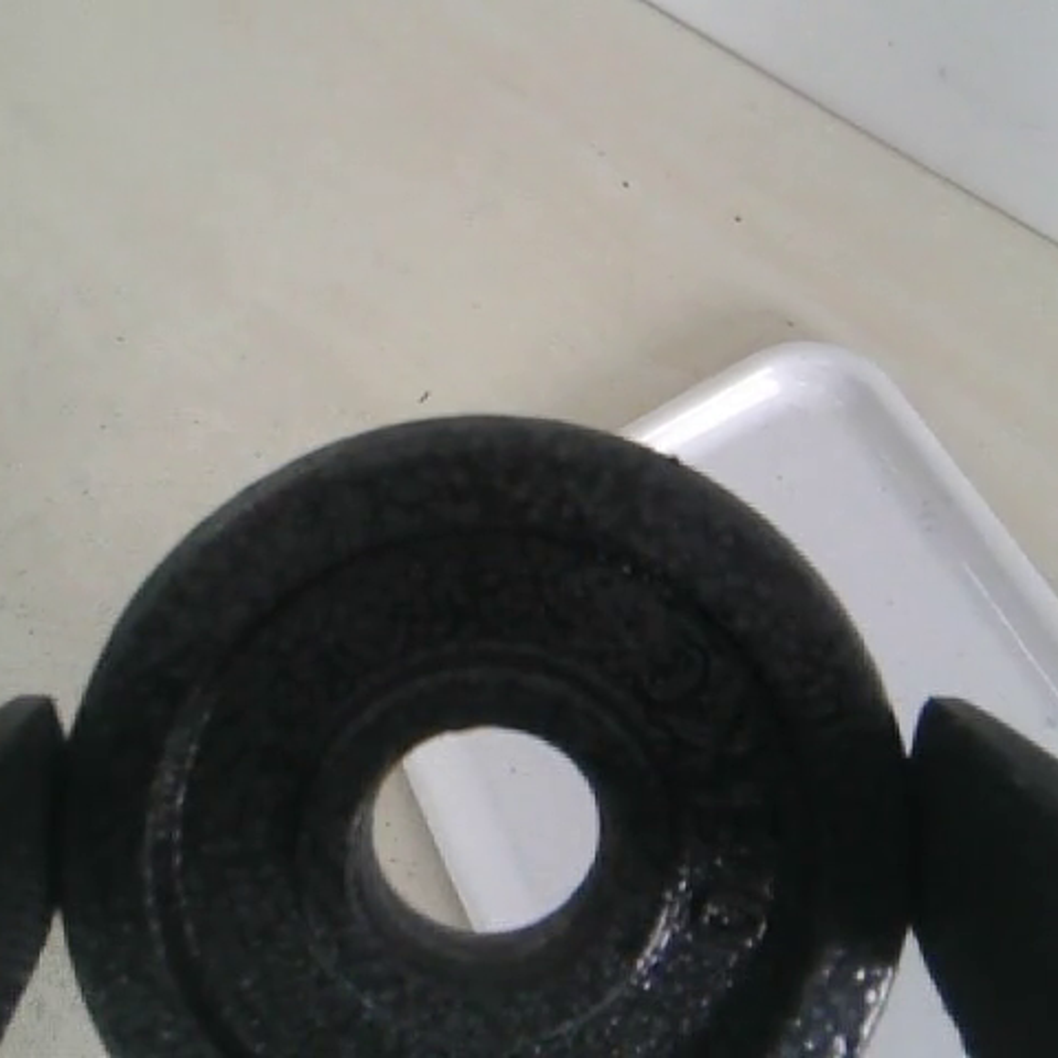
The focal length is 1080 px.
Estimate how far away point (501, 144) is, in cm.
44.4
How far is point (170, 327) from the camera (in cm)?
45.3
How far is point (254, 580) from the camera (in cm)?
9.6
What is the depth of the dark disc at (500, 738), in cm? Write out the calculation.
Physical size ≈ 7.4 cm
Endpoints: (73, 738), (898, 738)
Size in the image = 898 − 73 = 825 px
Depth = focal length × physical size / size in the image = 1080 × 7.4 / 825 = 9.7 cm
